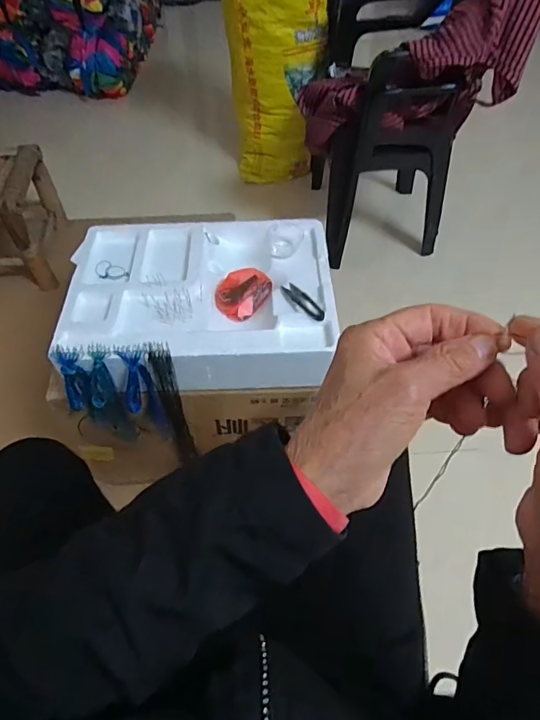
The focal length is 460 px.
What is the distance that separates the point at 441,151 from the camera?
3.679ft

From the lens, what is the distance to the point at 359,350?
23.2cm

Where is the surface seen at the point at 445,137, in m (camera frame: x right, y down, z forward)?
(0.412, -0.520, 1.072)

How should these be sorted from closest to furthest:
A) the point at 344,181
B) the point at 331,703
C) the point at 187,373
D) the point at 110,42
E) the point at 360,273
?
the point at 331,703
the point at 187,373
the point at 344,181
the point at 360,273
the point at 110,42

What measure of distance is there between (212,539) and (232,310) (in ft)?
1.628

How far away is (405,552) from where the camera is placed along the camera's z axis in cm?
48.2

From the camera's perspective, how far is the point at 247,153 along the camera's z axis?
5.338 ft

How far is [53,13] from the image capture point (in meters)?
1.941

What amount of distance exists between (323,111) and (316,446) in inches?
41.49

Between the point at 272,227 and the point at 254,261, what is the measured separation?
0.207 ft

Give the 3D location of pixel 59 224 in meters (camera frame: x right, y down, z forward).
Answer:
(-0.663, -0.427, 1.445)

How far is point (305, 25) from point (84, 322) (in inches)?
44.78

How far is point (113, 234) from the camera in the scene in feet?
2.508

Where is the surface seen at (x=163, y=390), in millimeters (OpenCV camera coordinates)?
(-156, 44, 667)

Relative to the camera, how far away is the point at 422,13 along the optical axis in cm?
121.4

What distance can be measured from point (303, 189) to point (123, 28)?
1031 millimetres

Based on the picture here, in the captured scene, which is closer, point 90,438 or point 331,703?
point 331,703

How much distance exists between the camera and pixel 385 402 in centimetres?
20.8

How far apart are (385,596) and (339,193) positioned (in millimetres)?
986

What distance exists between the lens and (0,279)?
52.30 inches

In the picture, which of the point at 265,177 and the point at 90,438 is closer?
the point at 90,438

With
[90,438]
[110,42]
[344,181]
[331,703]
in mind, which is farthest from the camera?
[110,42]

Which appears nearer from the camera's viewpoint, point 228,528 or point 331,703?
point 228,528
